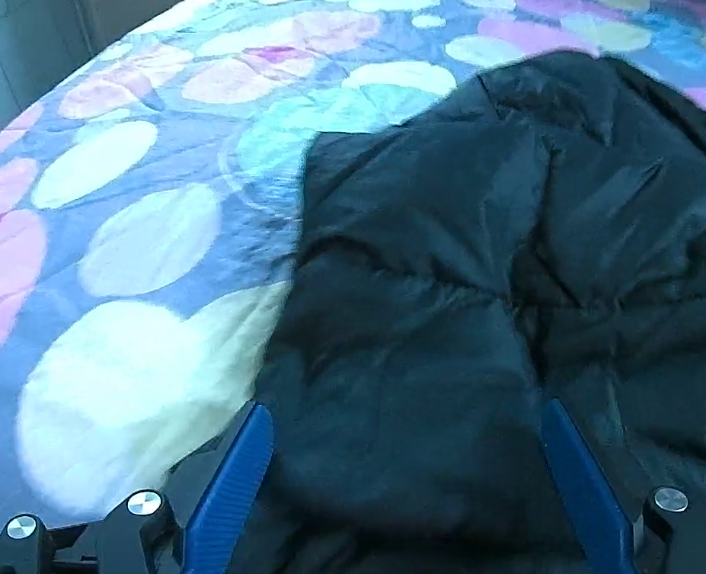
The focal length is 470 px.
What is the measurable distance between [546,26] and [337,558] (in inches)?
19.32

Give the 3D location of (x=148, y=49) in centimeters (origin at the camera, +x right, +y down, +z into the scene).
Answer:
(-24.5, -27.2, 45.8)

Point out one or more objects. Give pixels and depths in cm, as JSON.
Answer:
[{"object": "large black puffy jacket", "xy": [594, 267], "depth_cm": 13.9}, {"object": "circle-patterned quilt", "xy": [97, 204], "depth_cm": 25.0}]

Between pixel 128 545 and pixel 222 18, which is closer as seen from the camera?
pixel 128 545

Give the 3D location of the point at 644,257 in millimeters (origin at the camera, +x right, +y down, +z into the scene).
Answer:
(98, -10, 136)

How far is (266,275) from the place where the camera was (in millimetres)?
196

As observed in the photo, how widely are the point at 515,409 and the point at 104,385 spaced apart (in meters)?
0.15

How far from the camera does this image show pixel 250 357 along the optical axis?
6.75 inches

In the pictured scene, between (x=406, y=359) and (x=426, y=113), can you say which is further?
(x=426, y=113)

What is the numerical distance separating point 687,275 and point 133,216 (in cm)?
26.0

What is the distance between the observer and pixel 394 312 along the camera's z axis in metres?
0.14

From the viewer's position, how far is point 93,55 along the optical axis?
6.183ft

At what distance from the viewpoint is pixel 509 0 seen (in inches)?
18.39

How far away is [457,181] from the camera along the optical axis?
166 millimetres

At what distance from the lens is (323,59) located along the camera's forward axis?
35.8cm

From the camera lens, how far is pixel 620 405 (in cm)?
11.5

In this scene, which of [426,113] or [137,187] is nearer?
[426,113]

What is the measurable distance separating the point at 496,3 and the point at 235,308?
19.03 inches
